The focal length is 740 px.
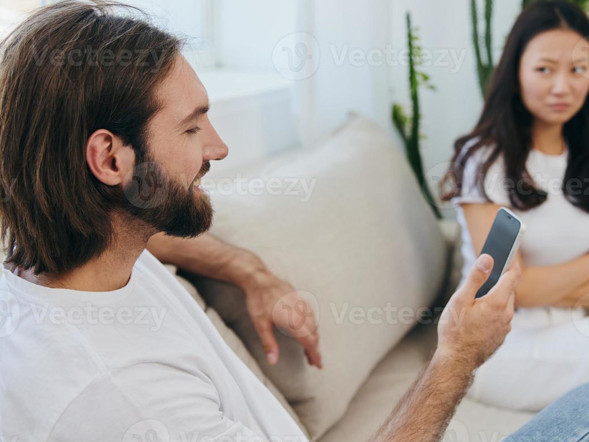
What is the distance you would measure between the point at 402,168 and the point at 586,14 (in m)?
0.56

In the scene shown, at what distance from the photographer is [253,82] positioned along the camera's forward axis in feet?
6.76

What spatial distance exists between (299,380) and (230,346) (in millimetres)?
147

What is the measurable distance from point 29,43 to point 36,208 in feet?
0.60

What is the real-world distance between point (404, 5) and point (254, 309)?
1.62 meters

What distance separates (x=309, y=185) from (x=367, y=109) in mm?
725

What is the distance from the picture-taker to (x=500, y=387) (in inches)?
58.4

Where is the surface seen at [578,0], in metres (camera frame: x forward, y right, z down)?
(1.98, 0.78, -0.61)

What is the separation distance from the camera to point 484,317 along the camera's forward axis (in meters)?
1.02

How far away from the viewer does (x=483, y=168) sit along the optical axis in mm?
1574

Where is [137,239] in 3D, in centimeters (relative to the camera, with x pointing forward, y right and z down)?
(89, -19, 2)

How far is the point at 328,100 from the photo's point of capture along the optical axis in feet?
6.61

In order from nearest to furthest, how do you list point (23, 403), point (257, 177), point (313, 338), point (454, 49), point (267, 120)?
1. point (23, 403)
2. point (313, 338)
3. point (257, 177)
4. point (267, 120)
5. point (454, 49)

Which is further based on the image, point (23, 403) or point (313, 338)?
point (313, 338)

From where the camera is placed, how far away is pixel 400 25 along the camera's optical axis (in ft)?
8.21

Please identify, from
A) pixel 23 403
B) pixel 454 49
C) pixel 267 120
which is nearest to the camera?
pixel 23 403

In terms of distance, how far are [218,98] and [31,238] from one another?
959mm

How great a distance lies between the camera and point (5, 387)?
31.2 inches

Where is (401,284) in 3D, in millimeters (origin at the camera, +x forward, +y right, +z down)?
(1585, 230, 137)

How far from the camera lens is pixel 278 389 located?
126cm

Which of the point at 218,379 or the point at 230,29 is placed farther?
the point at 230,29

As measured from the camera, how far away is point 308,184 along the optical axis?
151 centimetres

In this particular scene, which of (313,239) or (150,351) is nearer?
(150,351)
